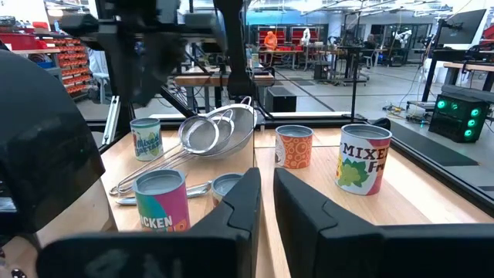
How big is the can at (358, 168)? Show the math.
Real size ~ 10.2 cm
Endpoints: (353, 192), (368, 125)
Size in pixels = sqrt((368 - 353)**2 + (192 - 125)**2) = 69 px
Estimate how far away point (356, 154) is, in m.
0.33
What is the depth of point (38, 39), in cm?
339.0
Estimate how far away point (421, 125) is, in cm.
374.5
